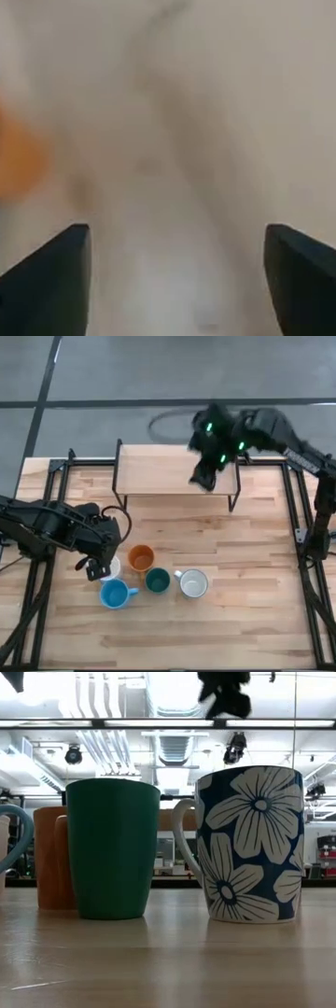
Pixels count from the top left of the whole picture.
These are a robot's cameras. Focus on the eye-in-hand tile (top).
As far as I can tell, the surface at (174, 212) is 43 centimetres from the camera.
The camera is separated from the surface at (216, 138) by 43 centimetres.
Measured from the camera, the surface at (154, 287) is 42 centimetres away.
The distance between the lens and the surface at (151, 212) is 43 centimetres.
The surface at (277, 157) sits 42 centimetres from the camera.
The 3D distance between the surface at (277, 157) and the surface at (98, 30) comes to 21 centimetres.
